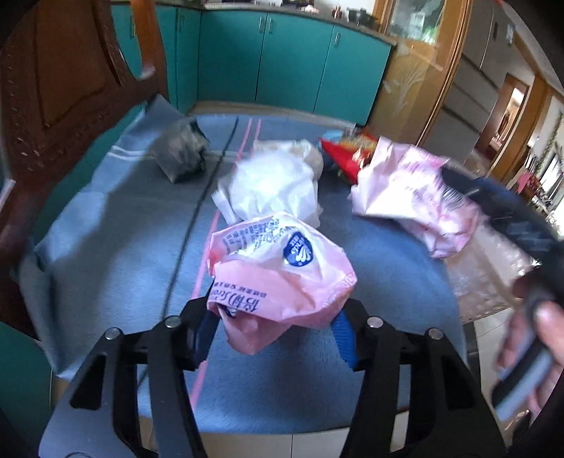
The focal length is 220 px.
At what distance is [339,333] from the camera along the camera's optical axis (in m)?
0.082

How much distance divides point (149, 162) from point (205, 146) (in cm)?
8.2

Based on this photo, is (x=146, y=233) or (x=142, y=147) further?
(x=142, y=147)

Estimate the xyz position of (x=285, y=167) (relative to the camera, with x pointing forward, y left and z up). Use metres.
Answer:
(0.145, -0.008, 0.041)

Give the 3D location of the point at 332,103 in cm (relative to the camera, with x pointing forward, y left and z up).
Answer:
(131.0, -41.6, 87.5)

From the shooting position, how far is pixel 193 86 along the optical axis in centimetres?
114.0

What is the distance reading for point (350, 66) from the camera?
1.075 metres

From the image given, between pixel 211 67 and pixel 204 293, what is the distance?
1.514 meters

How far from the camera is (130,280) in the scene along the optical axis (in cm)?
13.9

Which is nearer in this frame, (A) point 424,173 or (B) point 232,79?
(A) point 424,173

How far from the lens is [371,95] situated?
48.05 inches

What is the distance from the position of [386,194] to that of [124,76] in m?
0.330

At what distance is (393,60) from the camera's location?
0.958m

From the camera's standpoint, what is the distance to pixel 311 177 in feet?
0.476

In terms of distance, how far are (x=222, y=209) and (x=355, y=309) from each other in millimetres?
128

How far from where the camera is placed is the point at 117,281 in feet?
0.443

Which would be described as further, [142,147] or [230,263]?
[142,147]
